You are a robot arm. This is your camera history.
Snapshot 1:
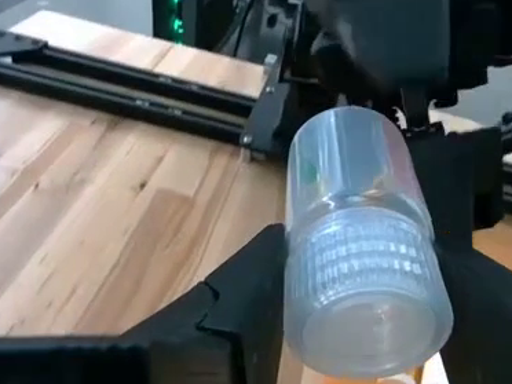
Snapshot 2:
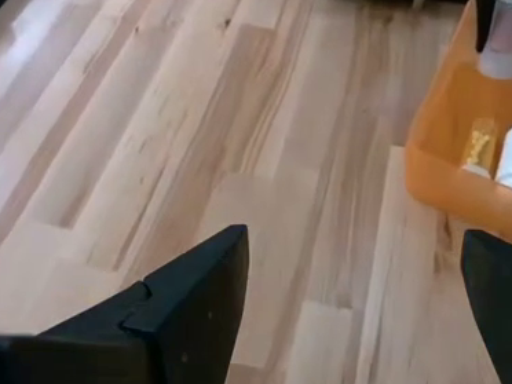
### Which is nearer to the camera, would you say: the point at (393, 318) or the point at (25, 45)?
the point at (393, 318)

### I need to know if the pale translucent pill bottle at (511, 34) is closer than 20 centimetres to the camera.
no

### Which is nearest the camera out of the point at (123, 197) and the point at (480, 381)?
the point at (480, 381)

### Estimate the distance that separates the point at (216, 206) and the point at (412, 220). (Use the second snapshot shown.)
15.1 centimetres

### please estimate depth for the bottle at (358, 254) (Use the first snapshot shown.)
8.2 centimetres

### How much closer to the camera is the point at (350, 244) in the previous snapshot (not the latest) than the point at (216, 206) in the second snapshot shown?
26.7 centimetres

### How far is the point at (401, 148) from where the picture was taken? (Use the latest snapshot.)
36.2 centimetres

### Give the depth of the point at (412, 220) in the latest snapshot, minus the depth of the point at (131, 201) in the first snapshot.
-9.4 centimetres

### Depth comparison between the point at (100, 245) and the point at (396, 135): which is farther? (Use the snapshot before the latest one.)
the point at (100, 245)

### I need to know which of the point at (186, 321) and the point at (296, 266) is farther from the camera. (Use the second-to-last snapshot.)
the point at (296, 266)

